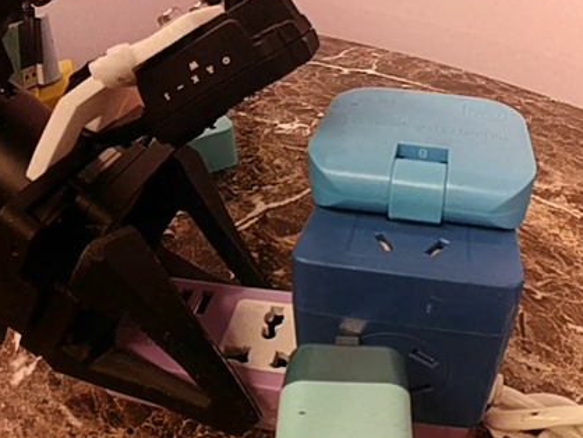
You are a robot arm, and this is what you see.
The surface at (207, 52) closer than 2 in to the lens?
no
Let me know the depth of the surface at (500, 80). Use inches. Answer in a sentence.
The surface at (500, 80) sits about 19.9 in away.
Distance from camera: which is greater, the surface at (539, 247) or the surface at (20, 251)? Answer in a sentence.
The more distant is the surface at (539, 247).
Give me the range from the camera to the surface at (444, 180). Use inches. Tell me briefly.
Around 4.5 in.
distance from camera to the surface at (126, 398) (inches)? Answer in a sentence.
It's about 7.5 in away.
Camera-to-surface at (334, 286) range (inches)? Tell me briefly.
Somewhere near 4.6 in.
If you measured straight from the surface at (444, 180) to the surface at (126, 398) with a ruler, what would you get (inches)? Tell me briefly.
About 6.3 in apart.
